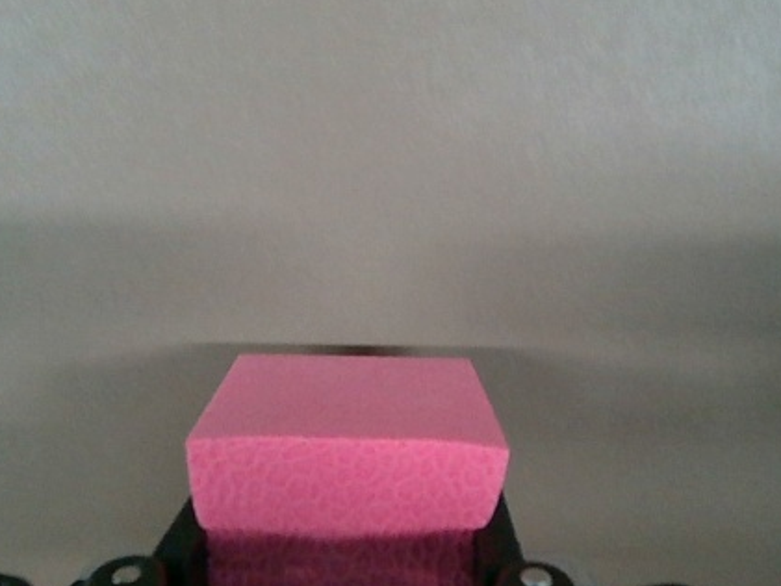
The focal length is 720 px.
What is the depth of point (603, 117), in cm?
21.1
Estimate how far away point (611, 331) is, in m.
0.221
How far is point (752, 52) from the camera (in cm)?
21.1
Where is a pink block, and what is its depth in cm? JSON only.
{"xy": [349, 473], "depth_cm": 13.0}
